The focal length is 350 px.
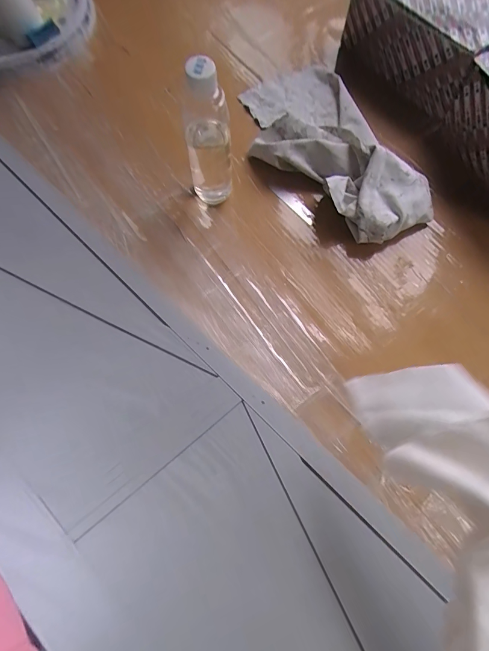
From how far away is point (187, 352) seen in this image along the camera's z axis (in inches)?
16.73

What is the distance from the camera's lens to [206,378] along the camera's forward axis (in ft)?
1.344

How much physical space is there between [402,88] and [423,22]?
9.1 centimetres

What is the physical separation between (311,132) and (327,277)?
0.705 feet

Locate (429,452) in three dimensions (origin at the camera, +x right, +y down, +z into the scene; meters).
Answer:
(0.131, 0.090, 0.247)

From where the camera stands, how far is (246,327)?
18.76 inches

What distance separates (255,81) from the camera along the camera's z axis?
0.587 metres

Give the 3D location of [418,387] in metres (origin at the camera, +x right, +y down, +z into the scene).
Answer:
(0.140, 0.050, 0.283)

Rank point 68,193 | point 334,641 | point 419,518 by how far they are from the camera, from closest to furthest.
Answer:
point 334,641, point 419,518, point 68,193

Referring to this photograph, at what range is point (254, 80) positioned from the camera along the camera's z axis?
1.914 feet

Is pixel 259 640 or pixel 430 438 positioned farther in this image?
pixel 259 640

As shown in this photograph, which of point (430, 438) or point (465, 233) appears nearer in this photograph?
point (430, 438)

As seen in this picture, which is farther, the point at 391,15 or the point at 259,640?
the point at 391,15

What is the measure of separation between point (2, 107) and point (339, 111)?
1.745 feet

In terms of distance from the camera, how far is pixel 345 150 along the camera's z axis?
50.4cm

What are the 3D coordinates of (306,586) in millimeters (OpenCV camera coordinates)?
(53, 224, 301)

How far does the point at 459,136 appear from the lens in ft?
1.721

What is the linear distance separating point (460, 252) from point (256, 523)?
1.656ft

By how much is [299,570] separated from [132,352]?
263 millimetres

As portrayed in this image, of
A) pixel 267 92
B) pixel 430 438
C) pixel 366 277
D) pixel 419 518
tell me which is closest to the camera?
pixel 430 438

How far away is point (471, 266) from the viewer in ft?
1.801

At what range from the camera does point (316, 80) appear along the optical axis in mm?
591

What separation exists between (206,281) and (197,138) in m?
0.185
